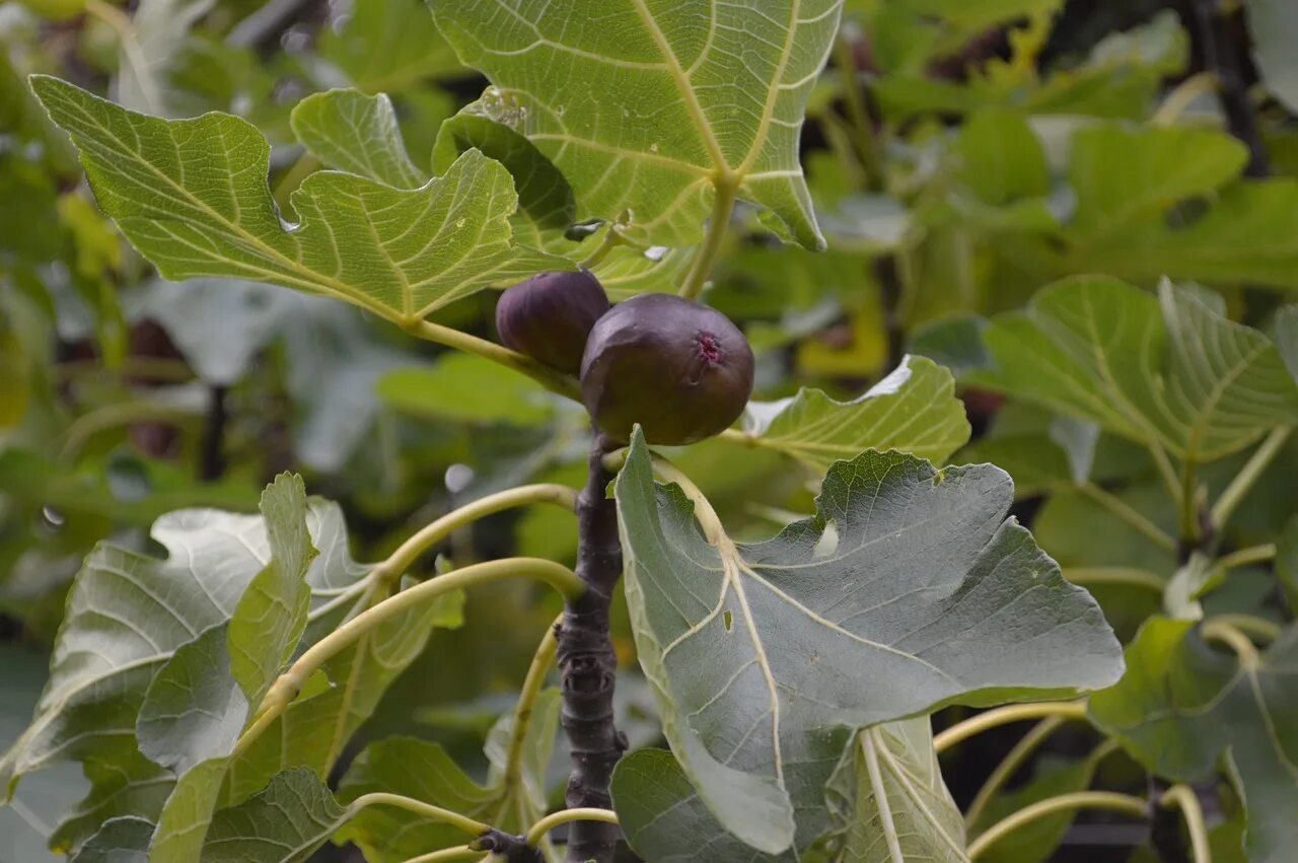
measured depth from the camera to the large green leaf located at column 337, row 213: 18.2 in
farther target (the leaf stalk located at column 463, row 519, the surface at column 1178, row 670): The surface at column 1178, row 670
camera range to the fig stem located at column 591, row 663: 19.8 in
